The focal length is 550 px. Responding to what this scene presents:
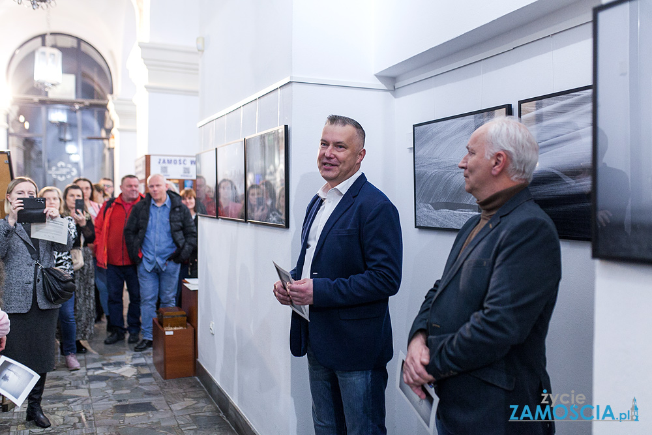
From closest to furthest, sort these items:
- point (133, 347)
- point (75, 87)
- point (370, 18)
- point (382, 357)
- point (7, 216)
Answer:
point (382, 357) < point (370, 18) < point (7, 216) < point (133, 347) < point (75, 87)

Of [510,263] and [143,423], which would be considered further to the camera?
[143,423]

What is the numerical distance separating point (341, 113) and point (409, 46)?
50 centimetres

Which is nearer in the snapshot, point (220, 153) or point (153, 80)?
point (220, 153)

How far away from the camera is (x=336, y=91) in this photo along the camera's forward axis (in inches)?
117

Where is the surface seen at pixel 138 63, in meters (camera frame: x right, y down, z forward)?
(-3.10, -2.54, 9.04)

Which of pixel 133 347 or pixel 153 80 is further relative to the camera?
pixel 153 80

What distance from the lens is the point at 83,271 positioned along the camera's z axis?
5.75 m

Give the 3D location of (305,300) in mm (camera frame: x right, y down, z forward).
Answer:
(-83, 334, 2205)

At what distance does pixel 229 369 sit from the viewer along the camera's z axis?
4.03m

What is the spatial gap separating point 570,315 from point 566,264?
191 millimetres

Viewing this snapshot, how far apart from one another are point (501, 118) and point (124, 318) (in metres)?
7.10

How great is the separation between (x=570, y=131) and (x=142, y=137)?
24.4 feet

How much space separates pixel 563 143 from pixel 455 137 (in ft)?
2.09

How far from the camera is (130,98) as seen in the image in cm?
1222

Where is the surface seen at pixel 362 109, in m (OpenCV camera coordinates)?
(0.20, -0.60, 3.06)

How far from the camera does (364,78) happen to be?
3.07 m

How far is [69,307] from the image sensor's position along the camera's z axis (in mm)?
5254

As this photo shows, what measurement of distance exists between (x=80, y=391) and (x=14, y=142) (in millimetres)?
13660

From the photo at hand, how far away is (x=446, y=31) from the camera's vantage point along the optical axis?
2504 mm

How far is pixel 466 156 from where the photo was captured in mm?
1726

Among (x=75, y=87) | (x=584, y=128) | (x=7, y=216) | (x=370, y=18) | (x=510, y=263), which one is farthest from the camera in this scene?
(x=75, y=87)

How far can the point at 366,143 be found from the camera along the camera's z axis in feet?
9.93
